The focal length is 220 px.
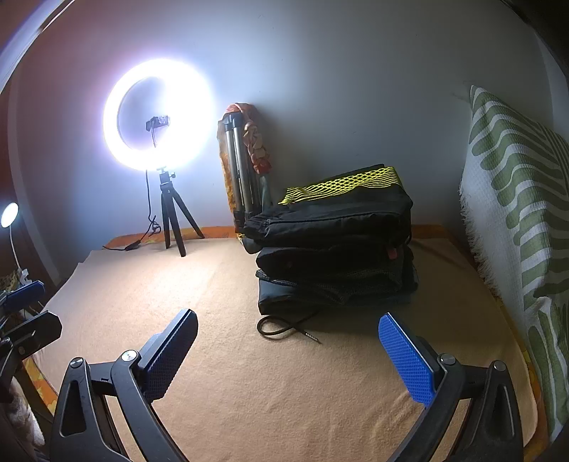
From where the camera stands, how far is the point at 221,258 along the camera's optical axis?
1.545 ft

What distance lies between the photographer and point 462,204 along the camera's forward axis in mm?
396

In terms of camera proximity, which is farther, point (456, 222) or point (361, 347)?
point (456, 222)

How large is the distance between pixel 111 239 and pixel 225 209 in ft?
1.84

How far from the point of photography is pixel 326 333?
28.5 centimetres

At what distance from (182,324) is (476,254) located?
1.695ft

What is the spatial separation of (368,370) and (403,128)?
498mm

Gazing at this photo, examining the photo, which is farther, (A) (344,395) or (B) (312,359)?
(B) (312,359)

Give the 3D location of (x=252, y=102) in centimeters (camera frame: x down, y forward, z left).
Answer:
(-32.7, 43.3, 7.9)

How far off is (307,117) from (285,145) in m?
0.09

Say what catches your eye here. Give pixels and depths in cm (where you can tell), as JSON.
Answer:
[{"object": "green-and-white cushion", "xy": [523, 220]}, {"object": "small lamp", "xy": [9, 215]}, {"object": "black drawstring", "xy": [285, 329], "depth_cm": 29.1}]

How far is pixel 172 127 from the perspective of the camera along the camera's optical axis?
0.46m

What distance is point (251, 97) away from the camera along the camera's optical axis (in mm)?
425

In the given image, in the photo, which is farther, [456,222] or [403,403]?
[456,222]

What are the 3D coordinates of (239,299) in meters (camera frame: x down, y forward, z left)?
(0.095, 0.357, 0.079)

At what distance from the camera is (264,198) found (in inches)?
19.76

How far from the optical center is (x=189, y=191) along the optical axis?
1.859 ft

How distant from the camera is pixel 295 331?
293 mm
